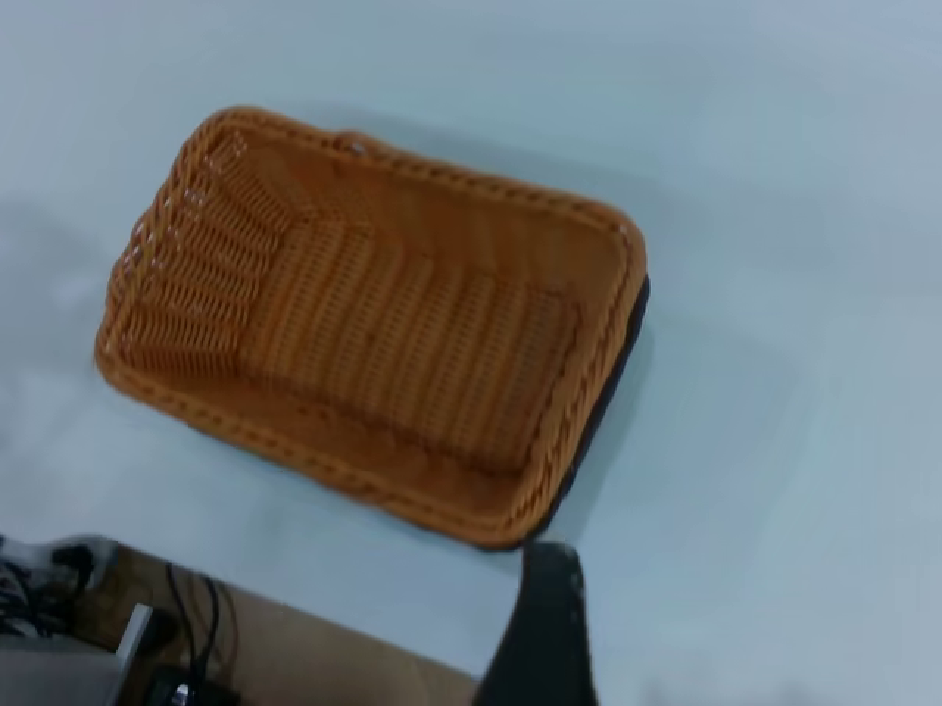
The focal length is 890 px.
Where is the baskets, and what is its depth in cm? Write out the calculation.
Pixel: (383, 325)
Endpoints: (146, 210), (606, 404)
Size in the image = √((606 - 146)² + (404 - 210)²) = 499 px
Actual size ≈ 31.1 cm
Distance from the camera = focal length × actual size / size in the image = 890 × 31.1 / 499 = 55.5 cm
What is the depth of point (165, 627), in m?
1.53
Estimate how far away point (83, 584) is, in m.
1.56
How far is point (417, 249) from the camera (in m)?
0.61
